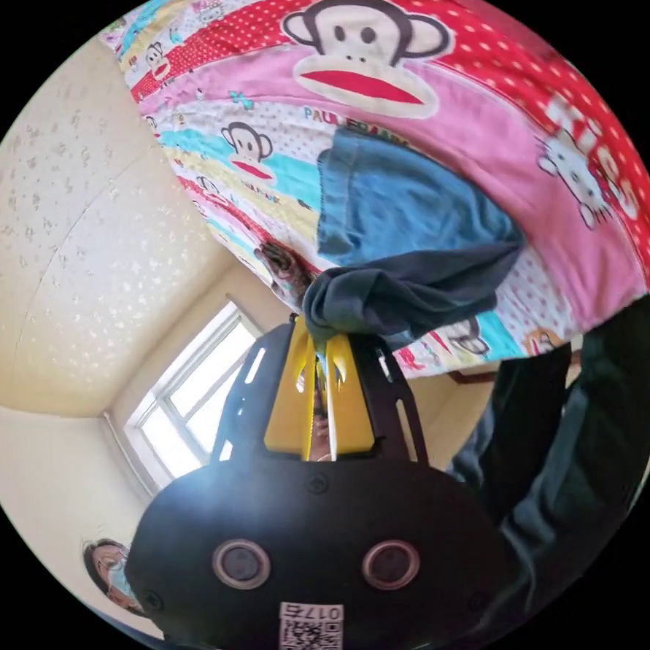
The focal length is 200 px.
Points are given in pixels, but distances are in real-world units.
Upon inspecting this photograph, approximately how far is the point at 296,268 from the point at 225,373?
5.391 ft

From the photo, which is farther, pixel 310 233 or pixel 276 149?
pixel 310 233

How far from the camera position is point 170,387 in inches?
70.91

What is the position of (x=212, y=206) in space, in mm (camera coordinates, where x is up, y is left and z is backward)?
(661, 613, -913)

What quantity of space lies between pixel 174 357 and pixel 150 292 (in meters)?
0.719

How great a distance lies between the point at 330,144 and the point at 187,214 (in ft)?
4.864

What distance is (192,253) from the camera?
1448 millimetres

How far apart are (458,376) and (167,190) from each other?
2804mm

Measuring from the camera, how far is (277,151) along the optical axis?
1.001 ft

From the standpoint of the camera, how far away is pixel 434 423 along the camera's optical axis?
1.511 meters

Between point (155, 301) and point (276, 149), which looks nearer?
point (276, 149)

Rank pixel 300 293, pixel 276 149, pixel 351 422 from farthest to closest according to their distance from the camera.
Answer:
pixel 300 293, pixel 276 149, pixel 351 422

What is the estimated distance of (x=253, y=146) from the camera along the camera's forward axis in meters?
0.330

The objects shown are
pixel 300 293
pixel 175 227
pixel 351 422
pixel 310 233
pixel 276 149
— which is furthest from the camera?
pixel 175 227

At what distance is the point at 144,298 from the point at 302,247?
63.06 inches

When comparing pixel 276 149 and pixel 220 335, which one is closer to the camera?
pixel 276 149

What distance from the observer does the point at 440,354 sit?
1.404 ft

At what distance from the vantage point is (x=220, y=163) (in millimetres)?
480

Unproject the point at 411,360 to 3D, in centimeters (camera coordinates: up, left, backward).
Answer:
(-10.7, -26.2, -58.2)

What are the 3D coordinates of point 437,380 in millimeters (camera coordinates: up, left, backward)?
(-500, -1031, -1676)

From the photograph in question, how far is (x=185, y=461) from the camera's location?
5.217 ft

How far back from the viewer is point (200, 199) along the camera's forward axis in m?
0.952

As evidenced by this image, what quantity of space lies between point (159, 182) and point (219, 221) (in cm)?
51.8
